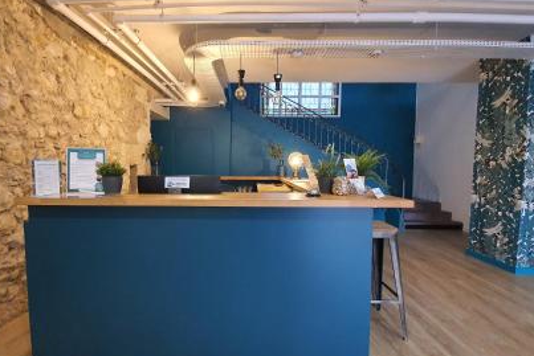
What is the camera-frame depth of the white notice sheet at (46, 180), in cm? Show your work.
Opposite edges: (46, 159), (46, 196)
True size parallel to the image plane ≈ 24.3 cm
Apparent size = 196 - 159 = 37 px
Focal length ≈ 290 px
Distance from the camera = focal length × true size / apparent size = 290 × 24.3 / 37 = 190.5 cm
